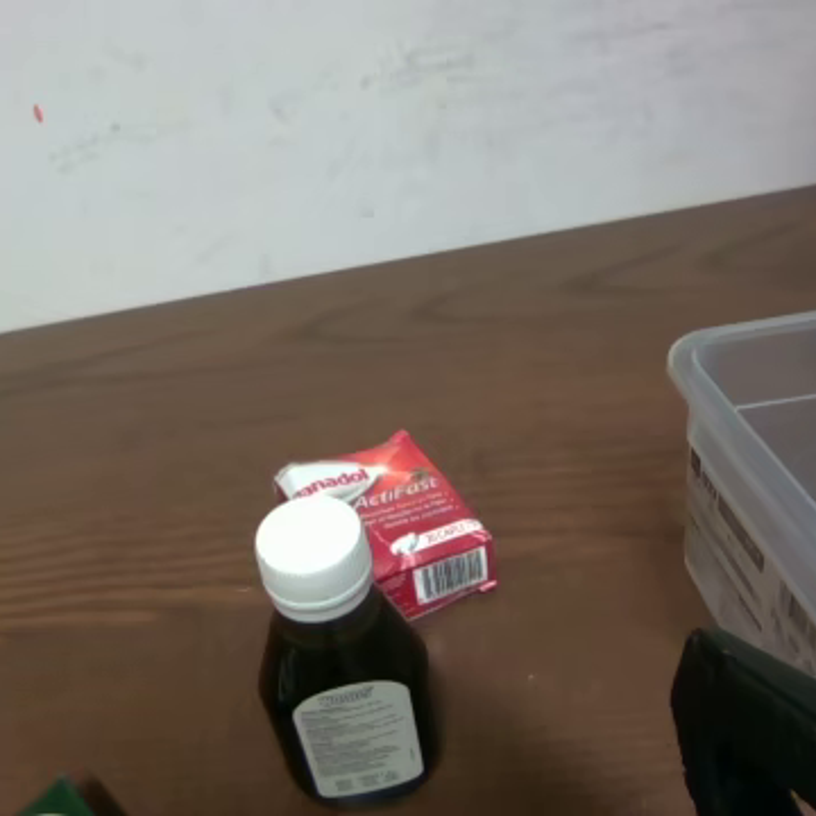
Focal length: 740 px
Can you confirm the jaws are lined up with the dark bottle seen at (343,667) to within 0.036 m? Return JSON.
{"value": false}
How far must the jaws travel forward to reach the level of the dark bottle seen at (343,667) (metres)? Return JSON.
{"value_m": 0.083}
